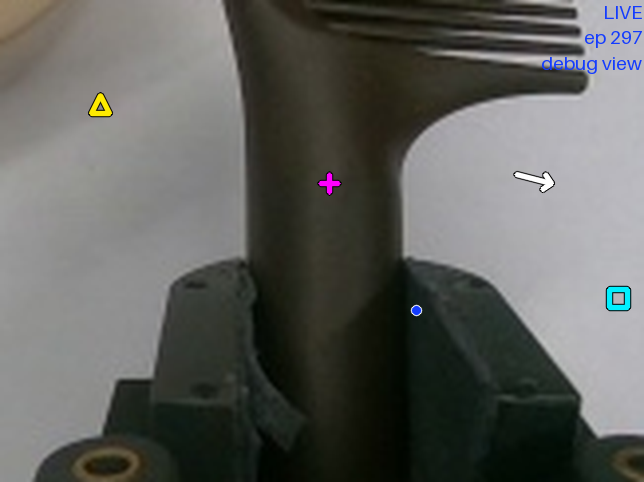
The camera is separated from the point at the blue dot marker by 88 mm.
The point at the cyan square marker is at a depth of 186 mm.
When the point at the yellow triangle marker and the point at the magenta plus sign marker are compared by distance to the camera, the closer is the point at the magenta plus sign marker.
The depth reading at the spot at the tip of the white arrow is 199 mm.
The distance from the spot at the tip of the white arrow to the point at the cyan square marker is 30 mm.
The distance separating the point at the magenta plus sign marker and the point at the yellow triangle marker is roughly 113 mm.
